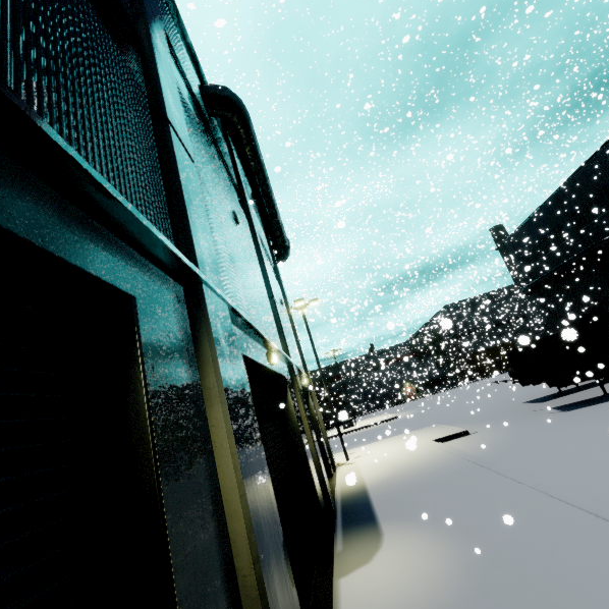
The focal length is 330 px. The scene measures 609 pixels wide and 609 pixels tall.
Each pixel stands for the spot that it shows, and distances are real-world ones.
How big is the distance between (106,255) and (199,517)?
2106mm

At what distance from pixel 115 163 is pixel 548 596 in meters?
7.40

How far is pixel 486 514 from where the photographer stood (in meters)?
7.32

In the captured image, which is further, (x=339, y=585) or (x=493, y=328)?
(x=493, y=328)

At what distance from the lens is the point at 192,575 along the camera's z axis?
2.19 metres

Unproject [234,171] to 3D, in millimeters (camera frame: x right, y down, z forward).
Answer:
(-3006, -5679, 13880)

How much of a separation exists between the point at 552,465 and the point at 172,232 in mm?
12108

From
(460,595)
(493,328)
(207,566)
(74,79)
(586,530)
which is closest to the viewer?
(207,566)

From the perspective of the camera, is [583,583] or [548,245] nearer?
[583,583]

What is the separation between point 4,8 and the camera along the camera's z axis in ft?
6.71

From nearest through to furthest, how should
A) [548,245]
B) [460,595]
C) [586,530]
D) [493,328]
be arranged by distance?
[460,595] < [586,530] < [548,245] < [493,328]

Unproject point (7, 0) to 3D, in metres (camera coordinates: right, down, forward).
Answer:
(-1.95, -1.99, 2.10)

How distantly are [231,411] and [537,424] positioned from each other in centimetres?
1734

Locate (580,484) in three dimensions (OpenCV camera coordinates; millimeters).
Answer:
(6741, 4392, 8093)

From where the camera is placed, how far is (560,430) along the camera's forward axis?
43.6 ft

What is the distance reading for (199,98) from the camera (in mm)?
10032

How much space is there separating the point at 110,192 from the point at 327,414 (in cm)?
5150

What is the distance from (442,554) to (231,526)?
5.40 metres

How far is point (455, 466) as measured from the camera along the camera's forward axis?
1155 cm

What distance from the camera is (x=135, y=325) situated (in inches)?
96.7

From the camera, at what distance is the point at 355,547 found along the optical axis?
7583 millimetres

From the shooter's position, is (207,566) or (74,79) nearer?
(207,566)

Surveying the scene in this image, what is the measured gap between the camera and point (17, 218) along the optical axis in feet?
5.38
